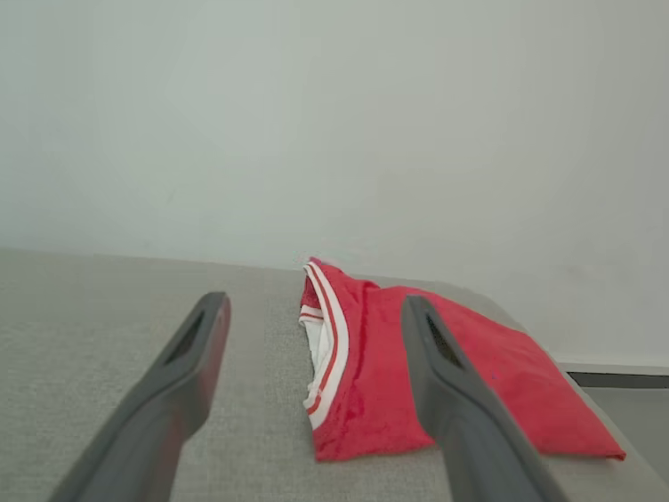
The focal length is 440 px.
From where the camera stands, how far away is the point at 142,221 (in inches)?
26.51

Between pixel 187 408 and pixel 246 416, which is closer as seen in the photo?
pixel 187 408

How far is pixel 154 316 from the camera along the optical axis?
0.339 metres

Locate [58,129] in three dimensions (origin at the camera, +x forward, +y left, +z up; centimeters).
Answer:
(60.1, 39.4, 17.3)

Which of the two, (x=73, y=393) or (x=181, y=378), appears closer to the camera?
(x=181, y=378)

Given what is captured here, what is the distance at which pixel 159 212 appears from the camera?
67.0 centimetres

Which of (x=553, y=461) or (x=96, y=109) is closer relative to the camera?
(x=553, y=461)

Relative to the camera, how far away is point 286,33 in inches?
23.02

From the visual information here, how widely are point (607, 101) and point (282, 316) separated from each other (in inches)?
24.61

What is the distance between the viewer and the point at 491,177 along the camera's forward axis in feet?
2.324

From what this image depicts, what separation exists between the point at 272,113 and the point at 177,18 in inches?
6.82

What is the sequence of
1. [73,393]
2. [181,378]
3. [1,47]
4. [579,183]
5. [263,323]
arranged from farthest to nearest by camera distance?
[579,183]
[1,47]
[263,323]
[73,393]
[181,378]

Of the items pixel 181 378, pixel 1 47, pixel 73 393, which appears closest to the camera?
pixel 181 378

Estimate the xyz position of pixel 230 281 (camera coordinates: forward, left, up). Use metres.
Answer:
(0.413, 0.099, -0.029)

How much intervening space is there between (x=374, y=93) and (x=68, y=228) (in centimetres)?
51.1

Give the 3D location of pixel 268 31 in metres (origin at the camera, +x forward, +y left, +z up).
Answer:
(0.581, 0.090, 0.297)

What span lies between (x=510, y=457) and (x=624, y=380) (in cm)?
111.4

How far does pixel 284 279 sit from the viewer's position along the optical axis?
0.436m

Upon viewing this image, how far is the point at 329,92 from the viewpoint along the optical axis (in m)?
0.623

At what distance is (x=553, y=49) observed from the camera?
63.5 centimetres

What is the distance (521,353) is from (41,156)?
66.9 centimetres

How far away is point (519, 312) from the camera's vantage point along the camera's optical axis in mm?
841

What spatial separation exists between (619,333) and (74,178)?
1.034 meters
